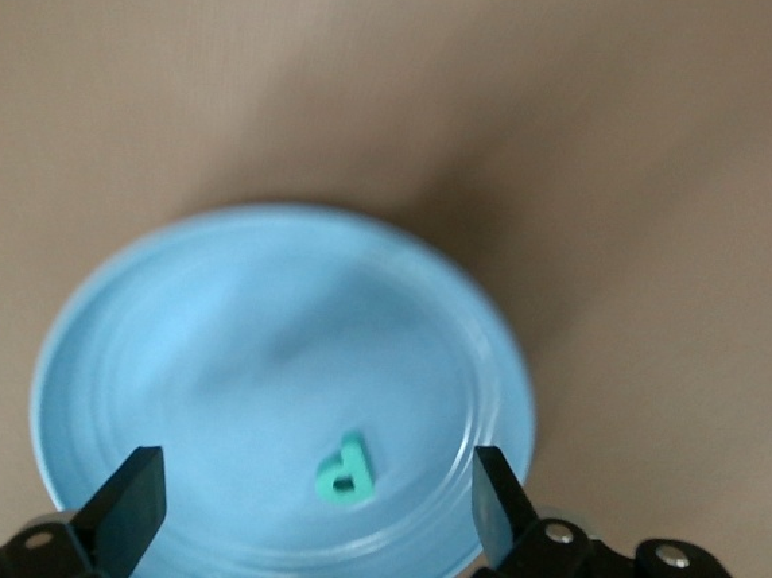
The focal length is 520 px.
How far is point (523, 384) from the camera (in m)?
0.20
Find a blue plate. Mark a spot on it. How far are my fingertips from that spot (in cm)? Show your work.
Where the fingertips would meet: pixel (320, 458), depth ~ 16.4 cm
Blue plate: pixel (253, 336), depth ~ 21.4 cm
Ahead = object depth - fingertip depth = 21.4 - 16.4 = 5.0 cm
Right of the fingertips ~ -3.0 cm
Down from the fingertips ~ -3.1 cm
Distance = sqrt(ahead**2 + right**2 + down**2) = sqrt(5.0**2 + (-3.0)**2 + (-3.1)**2) = 6.6 cm
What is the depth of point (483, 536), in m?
0.14
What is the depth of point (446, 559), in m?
0.23
